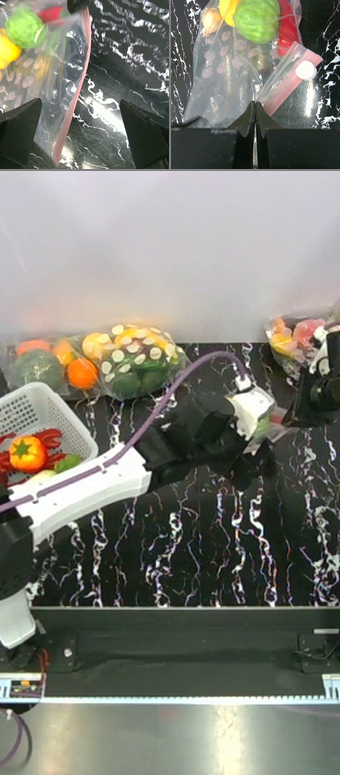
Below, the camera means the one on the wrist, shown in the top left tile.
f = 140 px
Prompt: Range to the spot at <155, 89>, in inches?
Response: About 13.5 inches

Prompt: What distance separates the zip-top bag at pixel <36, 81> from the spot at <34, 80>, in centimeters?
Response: About 0.7 centimeters

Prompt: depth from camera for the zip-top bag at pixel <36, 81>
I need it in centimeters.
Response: About 33.3 centimeters

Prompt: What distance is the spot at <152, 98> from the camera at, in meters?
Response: About 0.340 meters

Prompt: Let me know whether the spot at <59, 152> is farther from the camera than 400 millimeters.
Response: No

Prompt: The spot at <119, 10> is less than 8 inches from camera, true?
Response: No

